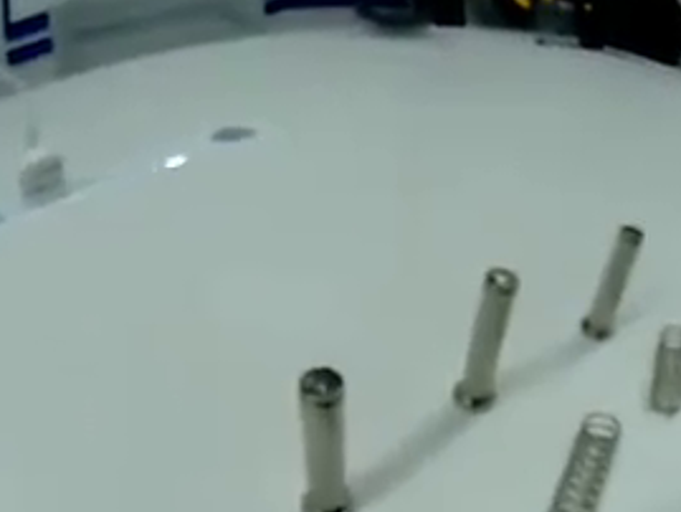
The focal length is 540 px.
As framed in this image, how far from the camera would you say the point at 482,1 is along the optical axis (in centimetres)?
138.3

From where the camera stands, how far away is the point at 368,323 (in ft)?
0.795

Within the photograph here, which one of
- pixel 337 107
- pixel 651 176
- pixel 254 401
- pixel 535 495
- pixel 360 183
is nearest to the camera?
pixel 535 495

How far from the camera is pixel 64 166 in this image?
43.8cm

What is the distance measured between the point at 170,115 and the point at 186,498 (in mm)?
458

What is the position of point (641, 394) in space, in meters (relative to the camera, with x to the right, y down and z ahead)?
(0.131, 0.056, 0.203)

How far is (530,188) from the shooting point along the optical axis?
0.385 meters

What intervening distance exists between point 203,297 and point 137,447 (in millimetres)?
92

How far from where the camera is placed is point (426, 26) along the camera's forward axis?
105.5 cm

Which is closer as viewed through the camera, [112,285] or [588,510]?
[588,510]

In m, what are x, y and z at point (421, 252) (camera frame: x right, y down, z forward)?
(0.044, -0.002, 0.296)

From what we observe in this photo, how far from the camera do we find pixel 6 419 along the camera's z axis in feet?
0.636

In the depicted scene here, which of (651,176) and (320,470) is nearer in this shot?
(320,470)

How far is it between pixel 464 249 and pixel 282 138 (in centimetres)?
22.2

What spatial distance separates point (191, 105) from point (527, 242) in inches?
16.16

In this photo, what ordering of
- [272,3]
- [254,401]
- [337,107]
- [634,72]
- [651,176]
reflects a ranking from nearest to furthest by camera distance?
[254,401] → [651,176] → [337,107] → [634,72] → [272,3]

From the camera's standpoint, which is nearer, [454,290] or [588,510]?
[588,510]

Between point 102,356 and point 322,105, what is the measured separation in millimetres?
388

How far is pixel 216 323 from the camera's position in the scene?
243 millimetres

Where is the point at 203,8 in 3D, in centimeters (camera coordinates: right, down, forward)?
(-28.5, -49.8, 96.9)

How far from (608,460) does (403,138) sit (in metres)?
0.351

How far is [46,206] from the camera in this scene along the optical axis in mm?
366

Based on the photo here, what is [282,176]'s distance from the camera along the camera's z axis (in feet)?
1.271
